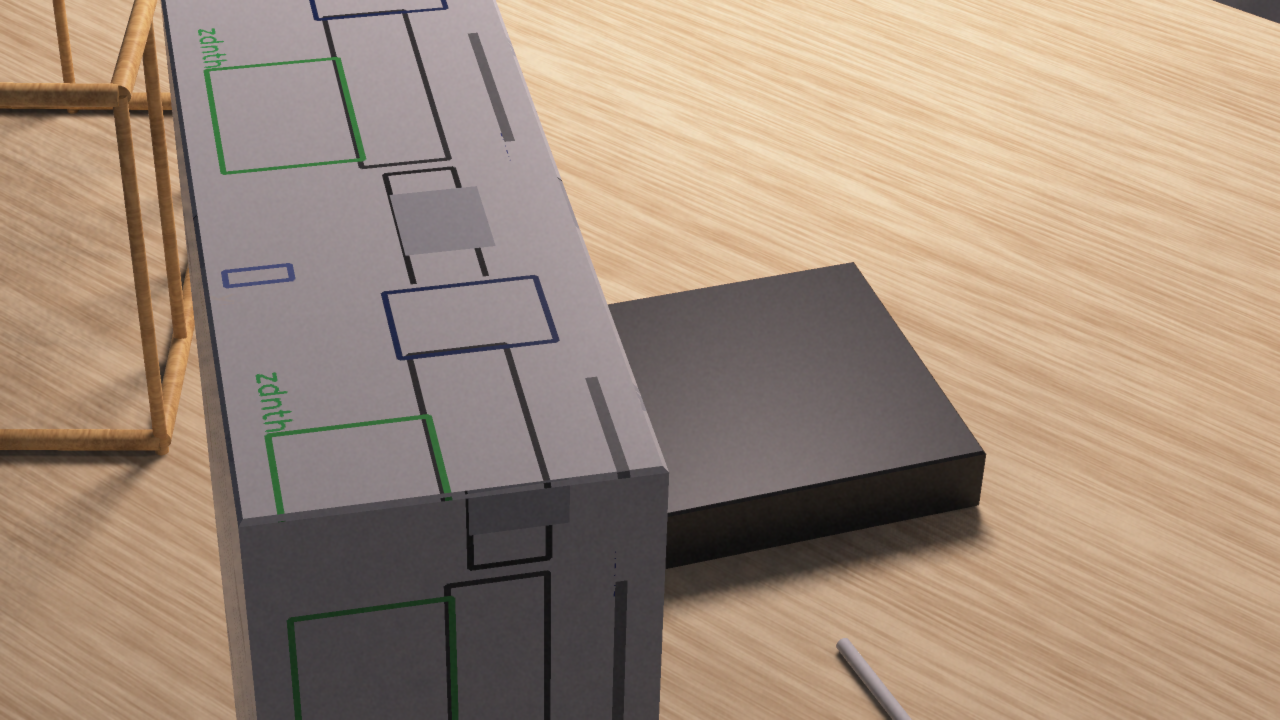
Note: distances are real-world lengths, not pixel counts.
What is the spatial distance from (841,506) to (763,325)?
2.92 inches

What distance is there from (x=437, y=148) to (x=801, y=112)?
0.454 metres

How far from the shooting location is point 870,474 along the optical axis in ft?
2.216

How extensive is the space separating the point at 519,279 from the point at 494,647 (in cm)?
6.1

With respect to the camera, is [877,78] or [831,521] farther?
[877,78]

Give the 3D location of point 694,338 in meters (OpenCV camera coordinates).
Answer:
(0.016, -0.006, 0.723)

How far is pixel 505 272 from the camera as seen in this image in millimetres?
395

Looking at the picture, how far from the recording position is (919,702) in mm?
634

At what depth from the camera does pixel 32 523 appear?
0.681m

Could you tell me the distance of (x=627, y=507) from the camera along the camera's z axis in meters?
0.359

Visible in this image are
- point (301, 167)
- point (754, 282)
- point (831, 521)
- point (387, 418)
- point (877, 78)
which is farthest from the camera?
point (877, 78)

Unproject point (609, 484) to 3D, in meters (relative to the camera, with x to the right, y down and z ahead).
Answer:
(-0.004, 0.018, 0.356)

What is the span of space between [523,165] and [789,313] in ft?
1.054

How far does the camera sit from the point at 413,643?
366 mm

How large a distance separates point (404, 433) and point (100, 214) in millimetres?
469

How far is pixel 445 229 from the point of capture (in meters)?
0.404

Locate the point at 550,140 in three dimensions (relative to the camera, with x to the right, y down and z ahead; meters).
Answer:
(-0.031, -0.076, 0.847)

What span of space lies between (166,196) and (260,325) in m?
0.338

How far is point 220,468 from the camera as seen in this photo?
423 mm

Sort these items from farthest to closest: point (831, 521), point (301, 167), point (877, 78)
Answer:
point (877, 78) → point (831, 521) → point (301, 167)

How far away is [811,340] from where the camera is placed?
0.724m

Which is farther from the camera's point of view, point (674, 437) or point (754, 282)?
point (754, 282)
